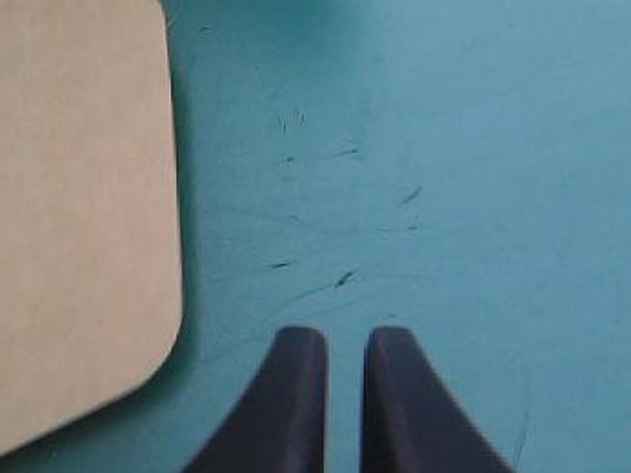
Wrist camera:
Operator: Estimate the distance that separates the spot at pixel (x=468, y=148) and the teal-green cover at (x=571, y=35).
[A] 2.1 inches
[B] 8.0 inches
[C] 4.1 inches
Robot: [A] 2.1 inches
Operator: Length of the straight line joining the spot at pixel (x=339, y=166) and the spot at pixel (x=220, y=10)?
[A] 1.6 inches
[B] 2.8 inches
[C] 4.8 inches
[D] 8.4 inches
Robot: [B] 2.8 inches
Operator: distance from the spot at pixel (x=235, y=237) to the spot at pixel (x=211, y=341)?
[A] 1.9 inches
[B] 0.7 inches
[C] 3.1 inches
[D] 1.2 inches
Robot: [D] 1.2 inches
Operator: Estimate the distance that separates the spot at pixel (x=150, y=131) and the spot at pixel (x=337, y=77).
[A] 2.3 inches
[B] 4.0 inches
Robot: [A] 2.3 inches
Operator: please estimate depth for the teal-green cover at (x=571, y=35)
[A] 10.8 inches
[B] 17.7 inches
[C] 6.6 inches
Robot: [A] 10.8 inches
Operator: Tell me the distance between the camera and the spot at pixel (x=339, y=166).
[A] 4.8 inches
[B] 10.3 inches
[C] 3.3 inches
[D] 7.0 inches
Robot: [B] 10.3 inches
